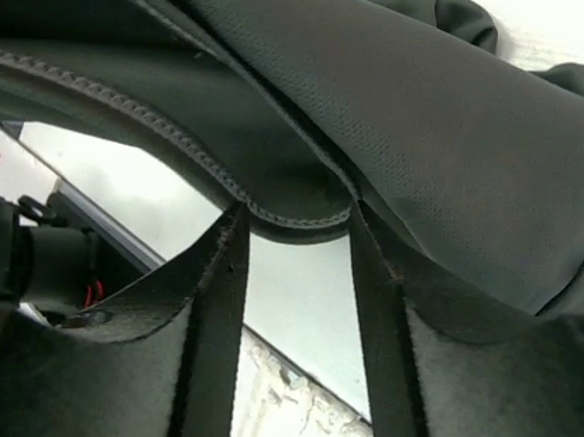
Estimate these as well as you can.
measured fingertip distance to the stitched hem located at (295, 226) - 6 millimeters
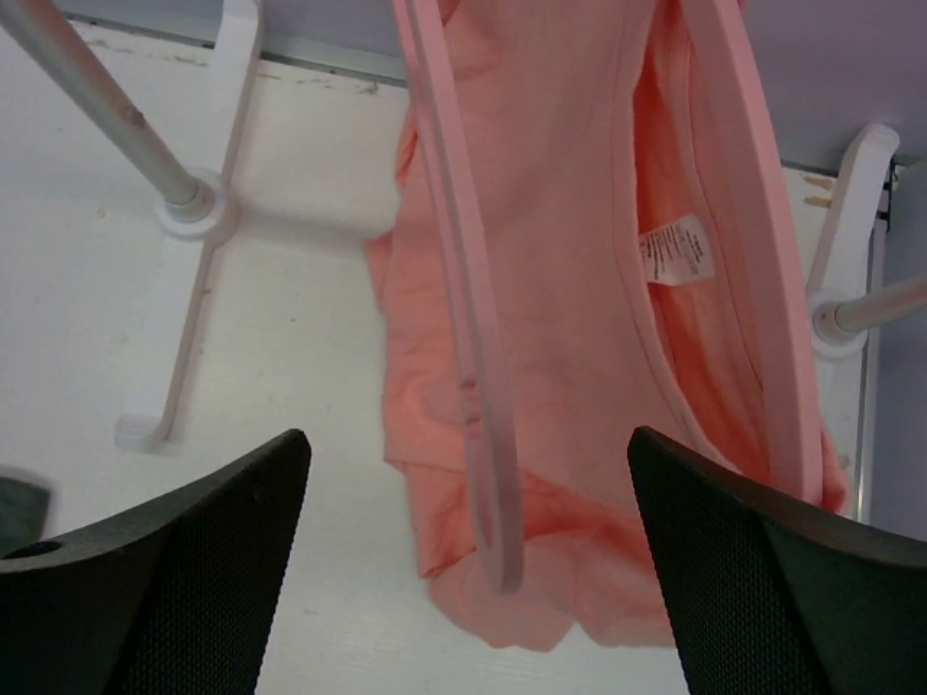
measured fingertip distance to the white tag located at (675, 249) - 123 millimeters
